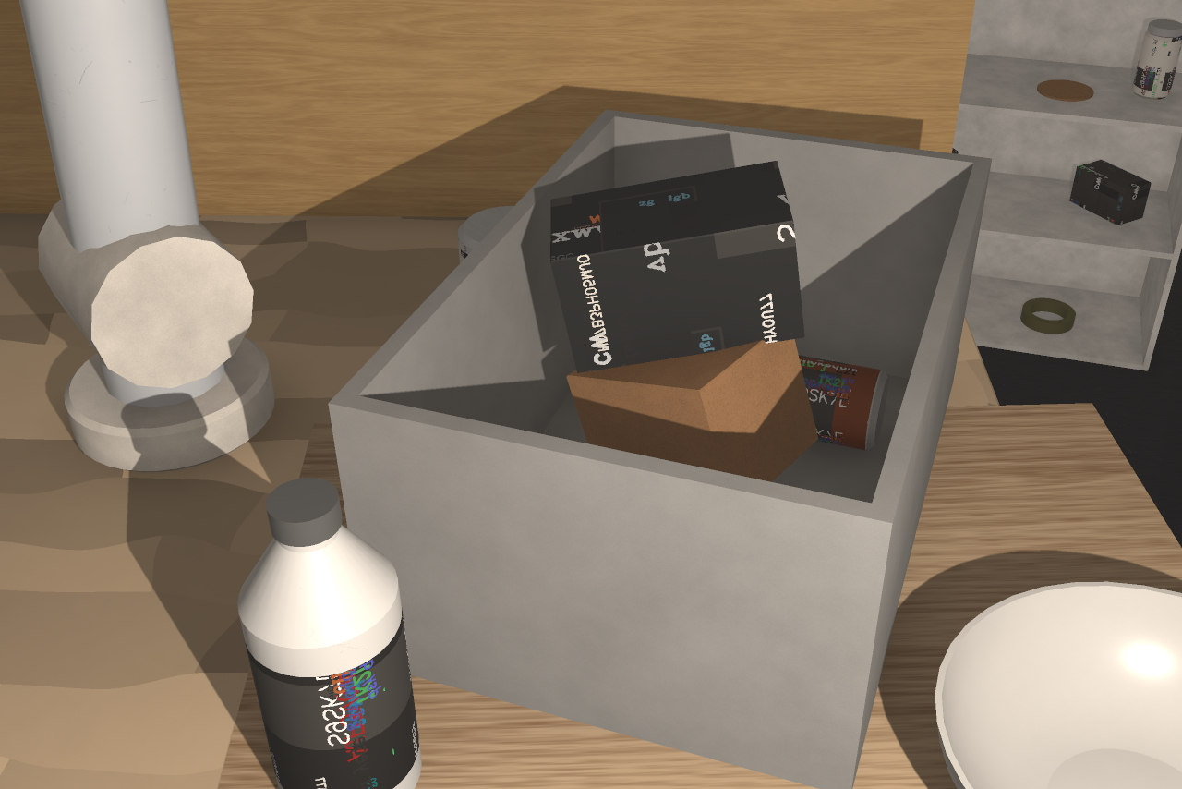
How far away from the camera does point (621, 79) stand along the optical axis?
3.476 feet

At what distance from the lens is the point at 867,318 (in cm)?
89.3

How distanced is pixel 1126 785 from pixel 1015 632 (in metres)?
0.086

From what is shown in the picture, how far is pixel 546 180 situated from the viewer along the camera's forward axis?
0.794 meters

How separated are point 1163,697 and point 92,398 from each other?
663 millimetres

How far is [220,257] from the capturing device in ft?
2.587

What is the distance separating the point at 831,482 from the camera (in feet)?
2.659

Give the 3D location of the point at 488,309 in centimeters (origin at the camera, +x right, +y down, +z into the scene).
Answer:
(-5.9, -4.9, 73.0)

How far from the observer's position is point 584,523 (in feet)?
1.899

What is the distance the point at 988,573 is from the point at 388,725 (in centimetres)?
36.3

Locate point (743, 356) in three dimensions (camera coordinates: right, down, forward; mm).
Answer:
(85, -21, 713)

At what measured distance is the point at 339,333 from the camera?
0.976 meters

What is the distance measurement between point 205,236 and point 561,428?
0.259 m

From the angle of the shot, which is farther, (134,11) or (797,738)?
(134,11)

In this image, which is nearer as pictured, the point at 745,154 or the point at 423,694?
the point at 423,694

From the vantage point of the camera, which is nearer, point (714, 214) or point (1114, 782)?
point (1114, 782)

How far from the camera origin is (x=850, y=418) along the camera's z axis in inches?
31.84
